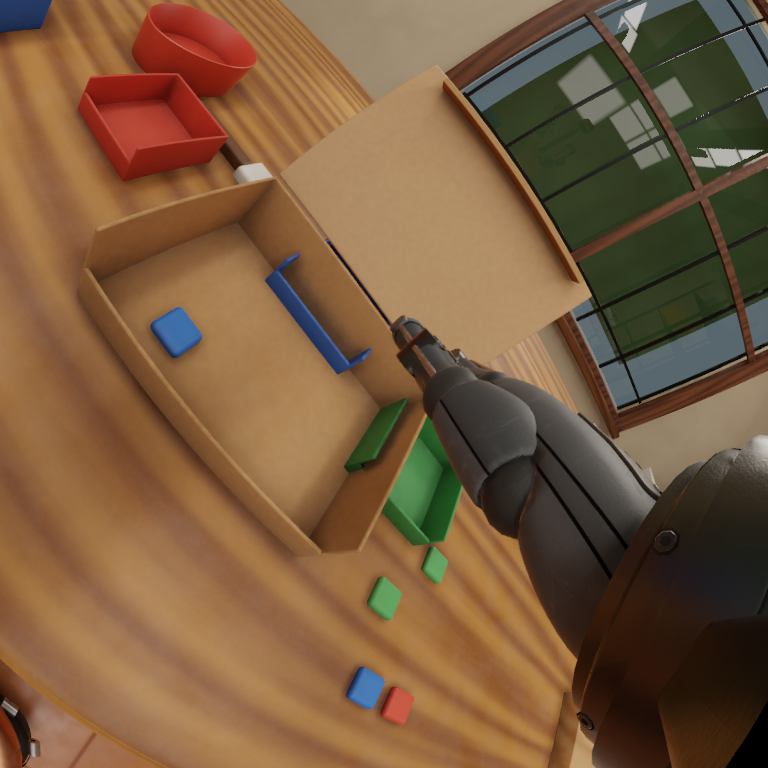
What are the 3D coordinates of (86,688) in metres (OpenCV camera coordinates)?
(-0.143, 0.146, 0.110)

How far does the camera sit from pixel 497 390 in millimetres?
97

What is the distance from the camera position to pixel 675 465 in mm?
2002

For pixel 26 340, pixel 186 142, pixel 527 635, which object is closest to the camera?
pixel 26 340

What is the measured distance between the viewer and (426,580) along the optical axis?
0.318m

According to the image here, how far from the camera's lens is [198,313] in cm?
24.5

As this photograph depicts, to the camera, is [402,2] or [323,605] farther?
[402,2]

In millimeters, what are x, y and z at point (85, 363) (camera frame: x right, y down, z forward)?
(-167, -11, 177)

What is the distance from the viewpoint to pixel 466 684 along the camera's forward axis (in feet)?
0.982

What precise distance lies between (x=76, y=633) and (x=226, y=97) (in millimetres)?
512

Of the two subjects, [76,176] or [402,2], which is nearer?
[76,176]

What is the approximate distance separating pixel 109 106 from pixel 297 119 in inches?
11.24

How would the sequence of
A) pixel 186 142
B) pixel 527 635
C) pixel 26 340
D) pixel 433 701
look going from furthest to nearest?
1. pixel 527 635
2. pixel 433 701
3. pixel 186 142
4. pixel 26 340

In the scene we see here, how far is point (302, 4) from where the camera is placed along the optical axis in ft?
4.433

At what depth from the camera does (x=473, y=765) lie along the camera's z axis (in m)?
0.256

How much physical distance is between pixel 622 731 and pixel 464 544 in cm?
37.6

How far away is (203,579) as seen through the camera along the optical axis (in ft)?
0.610

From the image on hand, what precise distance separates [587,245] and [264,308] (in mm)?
1735

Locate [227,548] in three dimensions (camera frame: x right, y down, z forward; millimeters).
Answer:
(-91, 96, 205)

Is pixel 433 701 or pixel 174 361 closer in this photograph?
pixel 174 361

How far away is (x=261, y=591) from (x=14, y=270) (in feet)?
0.801

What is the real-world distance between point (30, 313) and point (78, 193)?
0.102 m

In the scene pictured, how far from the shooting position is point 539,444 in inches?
3.10
